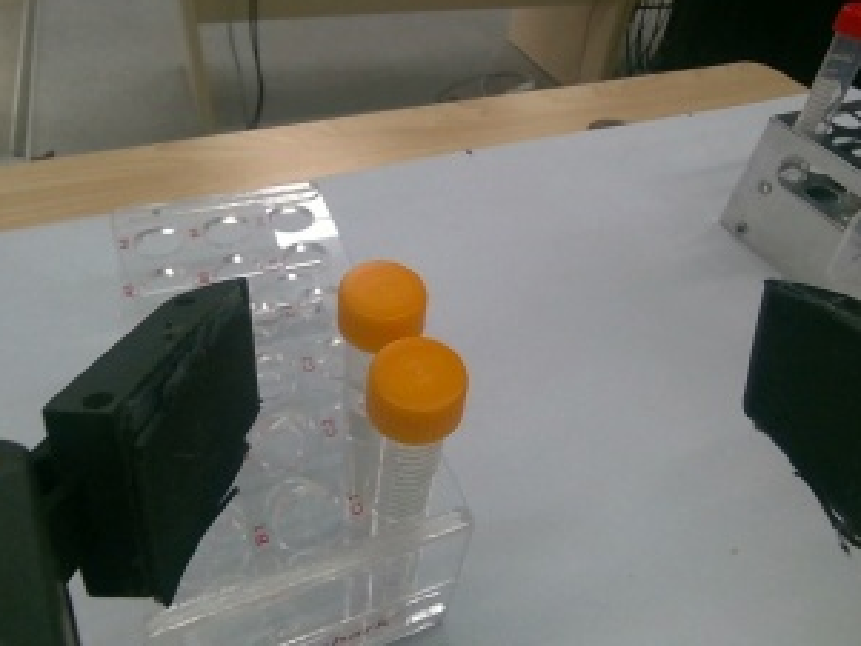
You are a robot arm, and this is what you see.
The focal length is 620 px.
The real-world width of the orange cap seen at (x=419, y=370) is close to 2.0 centimeters.
Looking through the camera, the orange cap seen at (x=419, y=370) is about 12.7 centimeters away.
